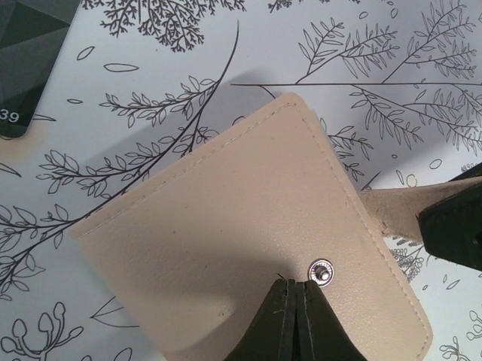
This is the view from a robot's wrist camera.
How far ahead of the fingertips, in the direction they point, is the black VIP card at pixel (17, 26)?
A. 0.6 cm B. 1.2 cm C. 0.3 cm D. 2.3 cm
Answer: D
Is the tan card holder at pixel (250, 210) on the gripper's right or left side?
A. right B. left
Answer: B
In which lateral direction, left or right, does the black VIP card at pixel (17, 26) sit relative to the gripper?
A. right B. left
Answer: B
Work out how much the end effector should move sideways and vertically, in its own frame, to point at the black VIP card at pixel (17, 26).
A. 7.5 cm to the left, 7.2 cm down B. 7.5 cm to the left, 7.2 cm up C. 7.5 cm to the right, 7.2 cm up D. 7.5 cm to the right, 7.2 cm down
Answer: B
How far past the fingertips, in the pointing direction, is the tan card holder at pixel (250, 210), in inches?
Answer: 0.3 in
